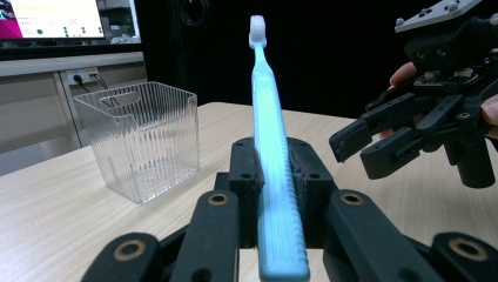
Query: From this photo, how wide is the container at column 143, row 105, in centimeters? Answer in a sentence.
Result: To fit around the container at column 143, row 105, the fingers should spread 12.1 cm.
